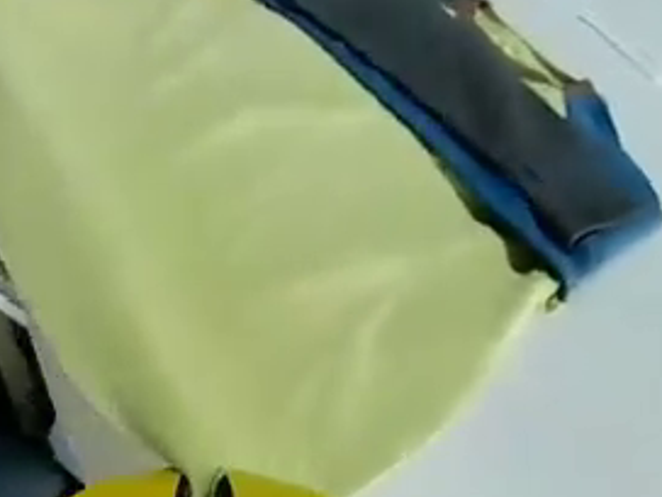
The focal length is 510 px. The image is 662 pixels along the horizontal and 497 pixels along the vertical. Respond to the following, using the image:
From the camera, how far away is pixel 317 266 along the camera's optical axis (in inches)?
8.04

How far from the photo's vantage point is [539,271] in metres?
0.230

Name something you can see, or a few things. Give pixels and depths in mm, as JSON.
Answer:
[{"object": "yellow garment", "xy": [200, 210], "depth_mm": 206}, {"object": "dark garment", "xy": [466, 101], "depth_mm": 298}]

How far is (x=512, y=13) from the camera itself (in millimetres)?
425

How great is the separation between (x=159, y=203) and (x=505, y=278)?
0.502ft

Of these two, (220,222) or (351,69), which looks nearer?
(220,222)

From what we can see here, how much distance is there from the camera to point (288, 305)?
0.628 ft

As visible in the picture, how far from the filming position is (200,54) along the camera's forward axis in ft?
0.875

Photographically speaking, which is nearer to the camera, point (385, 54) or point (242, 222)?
point (242, 222)

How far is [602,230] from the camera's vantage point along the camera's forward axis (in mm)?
256

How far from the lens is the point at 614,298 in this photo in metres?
0.233

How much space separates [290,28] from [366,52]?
50mm

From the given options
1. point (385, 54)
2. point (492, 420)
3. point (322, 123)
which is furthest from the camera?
point (385, 54)

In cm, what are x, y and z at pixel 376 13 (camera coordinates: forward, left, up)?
(33.5, -3.9, 16.1)

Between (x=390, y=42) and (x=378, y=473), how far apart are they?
256 mm

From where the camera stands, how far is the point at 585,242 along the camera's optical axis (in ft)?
0.810

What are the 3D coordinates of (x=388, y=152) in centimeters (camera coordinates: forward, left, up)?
(25.5, -3.0, 4.7)

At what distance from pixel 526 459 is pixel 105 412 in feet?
0.502
